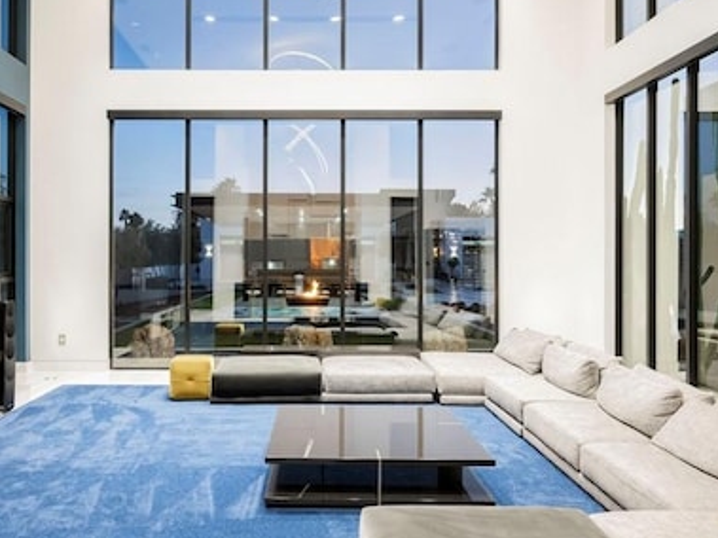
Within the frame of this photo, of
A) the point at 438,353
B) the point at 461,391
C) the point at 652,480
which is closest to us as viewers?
the point at 652,480

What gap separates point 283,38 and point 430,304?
385 centimetres

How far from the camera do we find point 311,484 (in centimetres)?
349

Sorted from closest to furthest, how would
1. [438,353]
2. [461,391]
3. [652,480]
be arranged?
[652,480] < [461,391] < [438,353]

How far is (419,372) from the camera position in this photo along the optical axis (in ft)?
18.7

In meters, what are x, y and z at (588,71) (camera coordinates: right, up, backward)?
(2.69, 2.36, -7.15)

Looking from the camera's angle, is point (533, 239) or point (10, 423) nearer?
point (10, 423)

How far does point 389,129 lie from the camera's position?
24.1 feet

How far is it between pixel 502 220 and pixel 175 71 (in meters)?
4.48

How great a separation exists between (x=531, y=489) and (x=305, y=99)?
5.15m

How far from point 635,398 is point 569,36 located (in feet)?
16.8

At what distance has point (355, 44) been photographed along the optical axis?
7265 millimetres

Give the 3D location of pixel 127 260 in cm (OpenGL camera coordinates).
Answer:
(-295, 11, -709)

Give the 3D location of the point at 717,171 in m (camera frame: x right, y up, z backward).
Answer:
(2.90, 0.81, -5.06)

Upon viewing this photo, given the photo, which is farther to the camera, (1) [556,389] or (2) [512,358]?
(2) [512,358]

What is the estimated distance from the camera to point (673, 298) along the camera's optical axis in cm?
578

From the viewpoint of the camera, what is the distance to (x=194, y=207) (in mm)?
7136

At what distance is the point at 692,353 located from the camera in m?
5.37

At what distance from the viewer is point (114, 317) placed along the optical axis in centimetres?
708

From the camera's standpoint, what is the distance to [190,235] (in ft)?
23.4

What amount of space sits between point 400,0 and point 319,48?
3.94 feet

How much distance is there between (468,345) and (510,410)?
2.60 m
